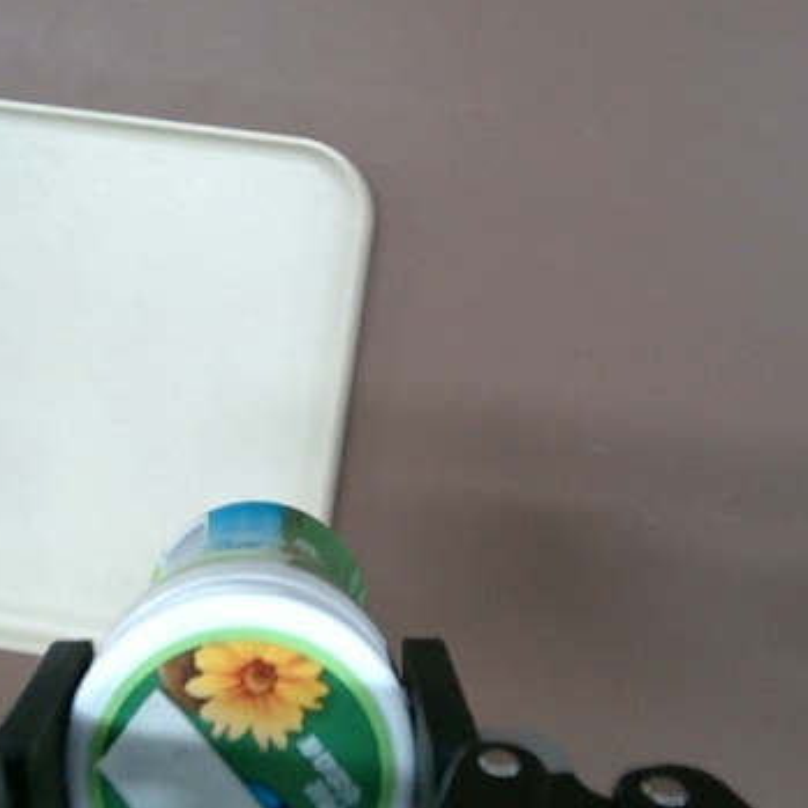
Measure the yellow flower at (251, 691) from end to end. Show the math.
Actual span ≈ 1.7 cm
Edge pixels: (198, 675), (311, 710)
Span in the image = √((311 - 198)² + (710 - 675)²) = 118 px
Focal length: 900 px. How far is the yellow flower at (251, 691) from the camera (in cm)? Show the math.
Distance = focal length · actual span / span in the image = 900 · 1.7 / 118 = 13.0 cm
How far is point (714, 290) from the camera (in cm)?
41.2
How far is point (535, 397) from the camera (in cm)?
42.5
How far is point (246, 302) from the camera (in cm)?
42.3
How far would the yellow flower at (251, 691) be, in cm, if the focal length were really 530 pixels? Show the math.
Distance = focal length · actual span / span in the image = 530 · 1.7 / 118 = 7.6 cm
